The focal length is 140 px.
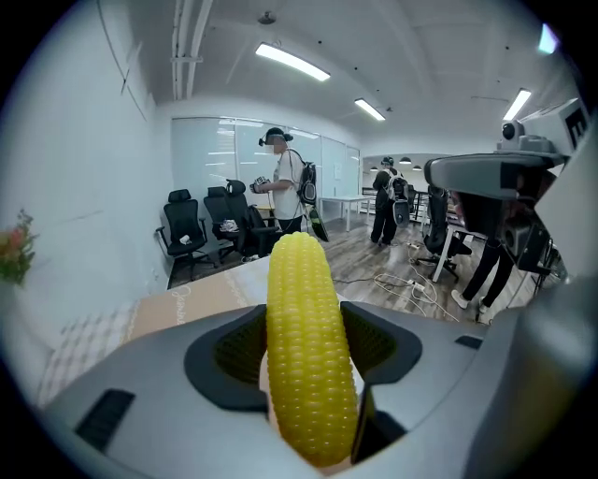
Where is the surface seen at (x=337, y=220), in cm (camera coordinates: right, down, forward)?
(104.8, -48.3, 393.0)

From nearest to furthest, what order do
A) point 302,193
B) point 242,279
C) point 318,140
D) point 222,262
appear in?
point 242,279, point 302,193, point 222,262, point 318,140

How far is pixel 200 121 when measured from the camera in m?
1.531

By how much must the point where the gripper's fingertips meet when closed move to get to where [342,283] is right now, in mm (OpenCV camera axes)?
(439, 438, 1343)

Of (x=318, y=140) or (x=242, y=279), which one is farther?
(x=318, y=140)

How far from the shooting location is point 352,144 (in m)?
3.708

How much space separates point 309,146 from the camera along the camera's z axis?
287.5 centimetres

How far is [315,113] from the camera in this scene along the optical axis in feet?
8.807

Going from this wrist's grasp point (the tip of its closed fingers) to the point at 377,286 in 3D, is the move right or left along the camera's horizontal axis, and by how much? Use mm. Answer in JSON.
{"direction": "right", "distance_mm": 787}

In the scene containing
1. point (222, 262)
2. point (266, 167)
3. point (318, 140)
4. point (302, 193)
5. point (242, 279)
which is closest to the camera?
point (242, 279)

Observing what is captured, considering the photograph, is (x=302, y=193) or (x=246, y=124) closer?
(x=302, y=193)

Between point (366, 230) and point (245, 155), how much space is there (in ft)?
9.434

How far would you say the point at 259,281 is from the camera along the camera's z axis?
408mm

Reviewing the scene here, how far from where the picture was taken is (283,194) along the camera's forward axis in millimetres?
1280

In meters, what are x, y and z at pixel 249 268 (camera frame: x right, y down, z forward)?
(-0.175, 0.109, 0.467)

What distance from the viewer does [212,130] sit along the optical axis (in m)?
1.706

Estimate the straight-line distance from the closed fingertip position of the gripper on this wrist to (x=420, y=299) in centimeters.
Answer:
154.7

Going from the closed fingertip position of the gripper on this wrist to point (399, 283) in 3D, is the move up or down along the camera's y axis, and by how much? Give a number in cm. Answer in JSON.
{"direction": "down", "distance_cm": 44.0}

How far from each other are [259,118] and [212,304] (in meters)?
2.954

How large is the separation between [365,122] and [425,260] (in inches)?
169.21

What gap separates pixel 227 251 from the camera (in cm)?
212.0

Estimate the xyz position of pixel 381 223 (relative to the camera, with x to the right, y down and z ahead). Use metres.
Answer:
(1.400, -0.246, 2.258)

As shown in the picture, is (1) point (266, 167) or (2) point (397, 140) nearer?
(1) point (266, 167)

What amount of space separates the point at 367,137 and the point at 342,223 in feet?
9.546

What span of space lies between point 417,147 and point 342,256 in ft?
12.458

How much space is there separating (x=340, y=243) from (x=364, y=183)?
3350 millimetres

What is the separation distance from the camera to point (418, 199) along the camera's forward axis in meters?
3.330
